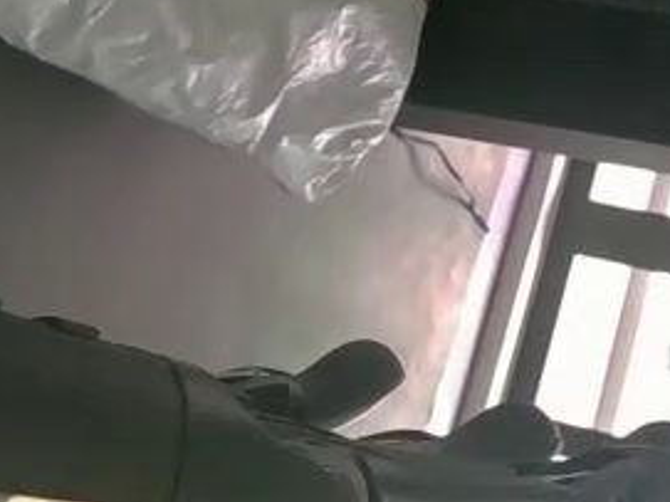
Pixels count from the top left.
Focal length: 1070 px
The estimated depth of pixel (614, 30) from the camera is 36.9 centimetres.
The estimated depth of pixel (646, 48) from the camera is 36.3 centimetres.
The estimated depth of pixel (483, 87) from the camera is 38.7 centimetres.
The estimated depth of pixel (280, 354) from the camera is 52.5 centimetres.
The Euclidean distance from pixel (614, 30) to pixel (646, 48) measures 1.4 centimetres.
